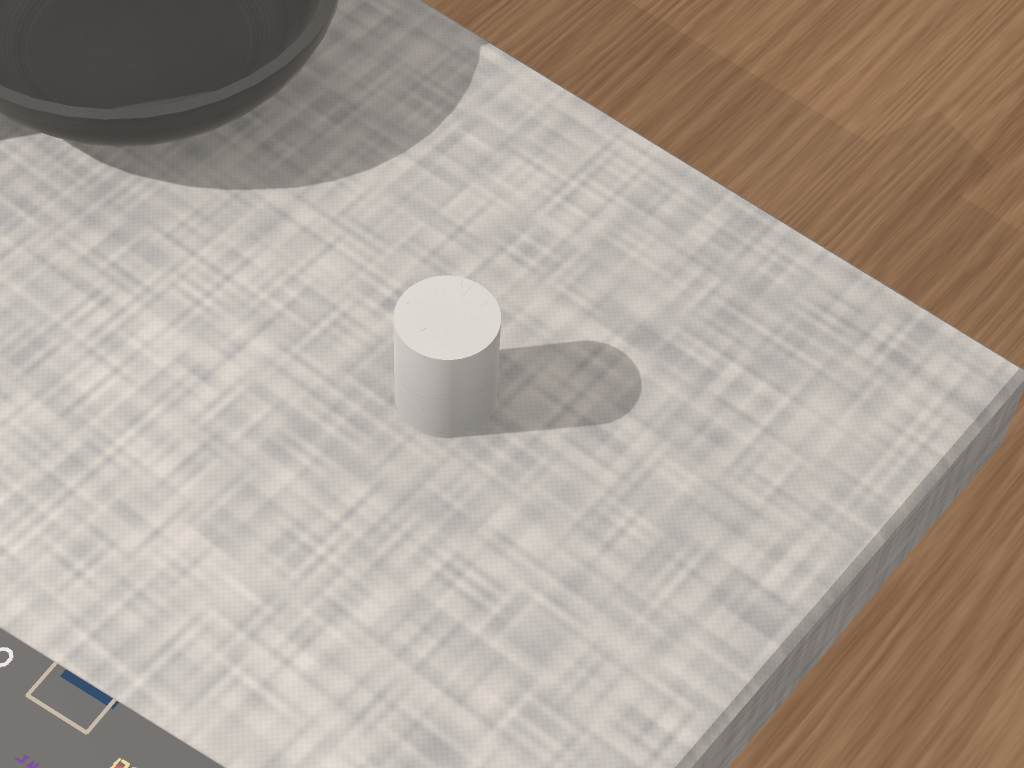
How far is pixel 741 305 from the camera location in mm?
458

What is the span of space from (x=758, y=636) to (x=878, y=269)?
1234mm

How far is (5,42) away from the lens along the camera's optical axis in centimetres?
48.8

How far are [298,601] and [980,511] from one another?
113.7 cm

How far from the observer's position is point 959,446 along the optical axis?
1.439ft

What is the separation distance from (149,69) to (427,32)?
67 millimetres

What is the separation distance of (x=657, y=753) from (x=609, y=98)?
1353mm

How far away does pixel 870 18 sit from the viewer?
5.834 feet

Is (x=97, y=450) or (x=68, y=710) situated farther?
(x=97, y=450)

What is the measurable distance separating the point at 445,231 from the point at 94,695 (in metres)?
0.134

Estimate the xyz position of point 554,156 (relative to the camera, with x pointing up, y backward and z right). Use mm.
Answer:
(52, -482, 10)

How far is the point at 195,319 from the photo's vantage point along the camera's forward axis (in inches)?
17.70

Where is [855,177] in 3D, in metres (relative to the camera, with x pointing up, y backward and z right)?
(0.164, -1.669, 0.273)

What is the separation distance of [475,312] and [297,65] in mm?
81

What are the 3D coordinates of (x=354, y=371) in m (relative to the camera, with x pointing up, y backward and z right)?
(0.003, -0.443, -0.033)

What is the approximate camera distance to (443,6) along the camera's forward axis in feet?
5.797

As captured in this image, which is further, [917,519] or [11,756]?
[917,519]

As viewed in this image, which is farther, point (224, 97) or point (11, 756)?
point (224, 97)

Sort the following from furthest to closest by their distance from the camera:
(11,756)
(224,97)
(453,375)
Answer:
(224,97) > (453,375) > (11,756)

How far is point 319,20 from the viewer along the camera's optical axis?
0.464 meters

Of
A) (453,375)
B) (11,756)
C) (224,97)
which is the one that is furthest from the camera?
(224,97)

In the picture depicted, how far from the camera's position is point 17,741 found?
38.8 cm

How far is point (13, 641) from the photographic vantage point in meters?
0.401
